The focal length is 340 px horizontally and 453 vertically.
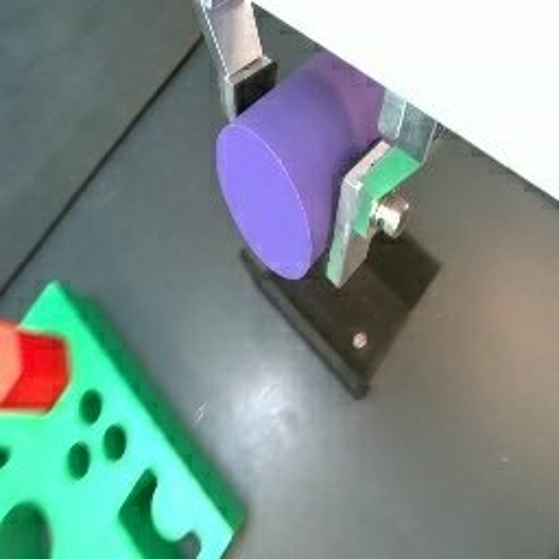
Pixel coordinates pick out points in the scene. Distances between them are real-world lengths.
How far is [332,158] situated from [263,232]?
0.037 metres

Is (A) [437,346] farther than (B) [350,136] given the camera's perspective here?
Yes

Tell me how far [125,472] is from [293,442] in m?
0.137

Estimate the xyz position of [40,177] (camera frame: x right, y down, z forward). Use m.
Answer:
(-0.245, -0.082, 0.356)

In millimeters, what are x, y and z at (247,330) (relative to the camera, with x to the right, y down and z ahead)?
(-24, 35, 323)

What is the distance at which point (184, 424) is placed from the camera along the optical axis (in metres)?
0.314

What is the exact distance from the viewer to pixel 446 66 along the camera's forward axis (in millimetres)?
65

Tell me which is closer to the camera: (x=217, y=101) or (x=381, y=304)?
(x=381, y=304)

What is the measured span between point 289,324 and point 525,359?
0.655 feet

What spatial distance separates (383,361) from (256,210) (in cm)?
20.5

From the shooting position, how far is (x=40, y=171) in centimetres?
35.5

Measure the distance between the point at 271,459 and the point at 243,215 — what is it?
20.3cm

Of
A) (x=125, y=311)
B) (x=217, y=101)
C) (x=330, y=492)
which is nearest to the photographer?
(x=330, y=492)

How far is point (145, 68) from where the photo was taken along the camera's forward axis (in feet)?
1.231

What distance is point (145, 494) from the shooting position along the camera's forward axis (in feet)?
0.942

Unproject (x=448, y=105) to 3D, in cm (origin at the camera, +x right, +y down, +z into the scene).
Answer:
(3.5, -2.7, 6.8)

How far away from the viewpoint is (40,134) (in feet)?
1.140

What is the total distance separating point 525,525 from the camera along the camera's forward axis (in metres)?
0.260

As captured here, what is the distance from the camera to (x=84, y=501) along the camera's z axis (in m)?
0.263

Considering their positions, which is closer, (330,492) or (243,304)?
(330,492)

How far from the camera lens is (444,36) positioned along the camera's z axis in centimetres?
6.3

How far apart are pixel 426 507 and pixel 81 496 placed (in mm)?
273

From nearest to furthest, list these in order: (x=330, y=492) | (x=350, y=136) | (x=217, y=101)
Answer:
(x=350, y=136)
(x=330, y=492)
(x=217, y=101)
